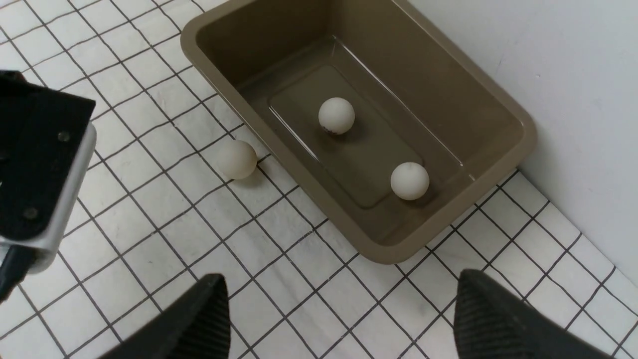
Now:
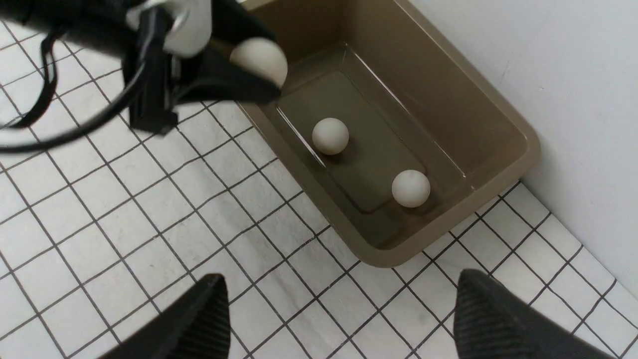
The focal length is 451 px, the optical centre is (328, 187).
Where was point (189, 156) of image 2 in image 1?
[185, 152]
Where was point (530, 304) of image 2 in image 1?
[529, 294]
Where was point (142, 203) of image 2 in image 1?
[139, 199]
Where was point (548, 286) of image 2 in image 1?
[547, 274]
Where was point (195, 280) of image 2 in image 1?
[195, 277]
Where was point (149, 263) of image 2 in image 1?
[147, 259]
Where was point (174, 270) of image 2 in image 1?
[172, 266]
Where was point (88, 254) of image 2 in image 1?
[86, 251]
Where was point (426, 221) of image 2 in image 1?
[424, 212]
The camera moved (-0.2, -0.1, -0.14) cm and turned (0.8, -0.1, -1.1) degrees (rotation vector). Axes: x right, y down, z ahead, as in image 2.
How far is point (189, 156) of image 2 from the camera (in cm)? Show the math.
In image 1: (185, 152)
Lens distortion: small
Without the rotation = (185, 152) rotated by (-0.8, 0.1, 1.1) degrees = (187, 156)
Parallax in x = 187 - 189 = -2 px, too small to triangulate
Depth ~ 47.8 cm
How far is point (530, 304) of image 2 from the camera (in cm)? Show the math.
In image 1: (529, 294)
Lens distortion: small
Without the rotation = (529, 294) rotated by (-0.8, 0.1, 1.1) degrees = (528, 305)
Parallax in x = 528 - 530 = -2 px, too small to triangulate
Depth ~ 46.6 cm
